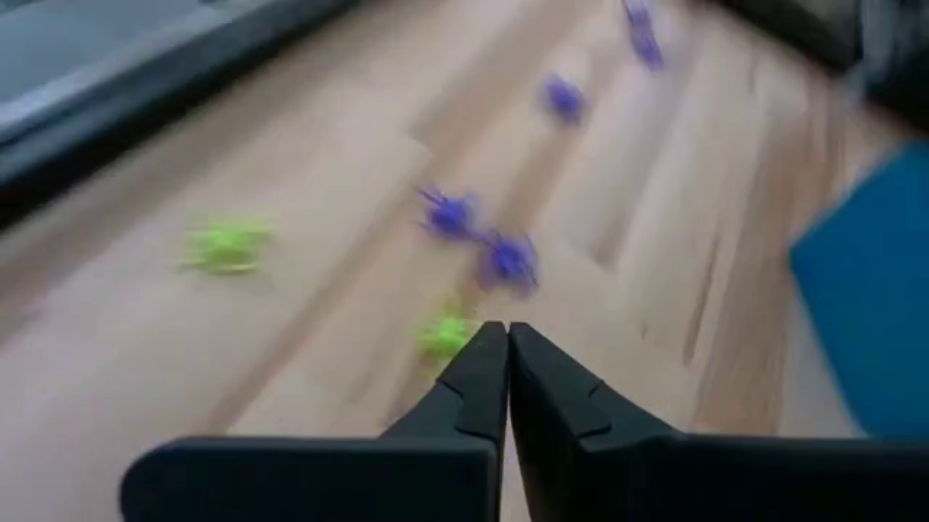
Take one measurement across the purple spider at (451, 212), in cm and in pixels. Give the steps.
Actual size ~ 2.0 cm
Endpoints: (426, 214), (471, 212)
Size in pixels = sqrt((471 - 426)**2 + (214 - 212)**2) = 45 px
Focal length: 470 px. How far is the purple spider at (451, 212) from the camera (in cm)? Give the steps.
Depth = focal length * actual size / size in pixels = 470 * 2.0 / 45 = 20.9 cm
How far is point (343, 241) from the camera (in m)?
0.183
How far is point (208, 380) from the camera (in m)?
0.144
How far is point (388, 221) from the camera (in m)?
0.195
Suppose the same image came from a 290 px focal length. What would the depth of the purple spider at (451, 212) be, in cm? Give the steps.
Depth = focal length * actual size / size in pixels = 290 * 2.0 / 45 = 12.9 cm
